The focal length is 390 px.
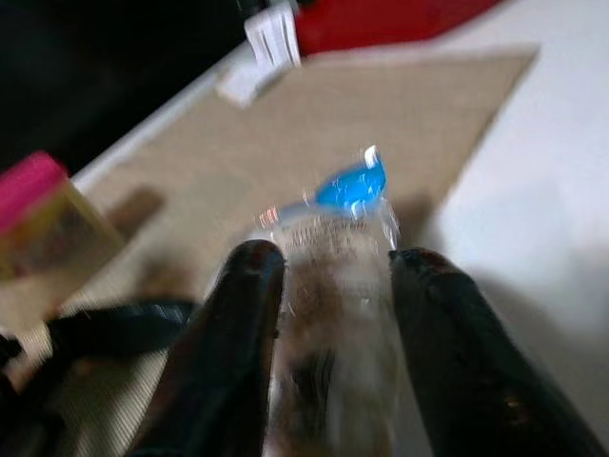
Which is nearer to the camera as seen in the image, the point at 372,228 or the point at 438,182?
the point at 372,228

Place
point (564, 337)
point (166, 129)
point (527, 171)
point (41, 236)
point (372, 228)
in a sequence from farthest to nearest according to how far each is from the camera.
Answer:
point (166, 129), point (41, 236), point (527, 171), point (372, 228), point (564, 337)

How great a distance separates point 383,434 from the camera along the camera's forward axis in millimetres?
84

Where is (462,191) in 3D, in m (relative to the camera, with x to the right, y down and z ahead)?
(0.070, -0.014, 0.169)

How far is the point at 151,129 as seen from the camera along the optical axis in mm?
434

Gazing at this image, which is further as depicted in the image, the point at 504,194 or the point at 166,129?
the point at 166,129

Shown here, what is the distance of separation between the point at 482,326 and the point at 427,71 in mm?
239

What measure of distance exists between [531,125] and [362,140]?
8.8cm

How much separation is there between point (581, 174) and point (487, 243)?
50 millimetres

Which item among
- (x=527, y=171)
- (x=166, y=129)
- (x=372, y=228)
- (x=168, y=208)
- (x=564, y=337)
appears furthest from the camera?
(x=166, y=129)

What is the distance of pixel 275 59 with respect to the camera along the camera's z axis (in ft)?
1.262

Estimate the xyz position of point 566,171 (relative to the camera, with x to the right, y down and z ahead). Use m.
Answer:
(0.107, -0.021, 0.155)

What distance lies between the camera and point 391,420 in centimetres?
8.7

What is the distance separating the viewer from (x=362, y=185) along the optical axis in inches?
6.16

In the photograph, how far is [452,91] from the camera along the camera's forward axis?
9.08 inches

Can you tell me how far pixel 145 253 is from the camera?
236 millimetres

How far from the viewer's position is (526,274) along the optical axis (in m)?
0.127

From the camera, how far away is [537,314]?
11.6 cm

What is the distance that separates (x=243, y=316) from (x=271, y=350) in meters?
0.012

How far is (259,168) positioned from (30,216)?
0.133 m

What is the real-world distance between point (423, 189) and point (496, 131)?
0.051 meters

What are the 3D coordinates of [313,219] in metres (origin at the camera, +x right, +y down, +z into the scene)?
(0.003, -0.001, 0.136)

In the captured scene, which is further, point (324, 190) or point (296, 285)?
point (324, 190)
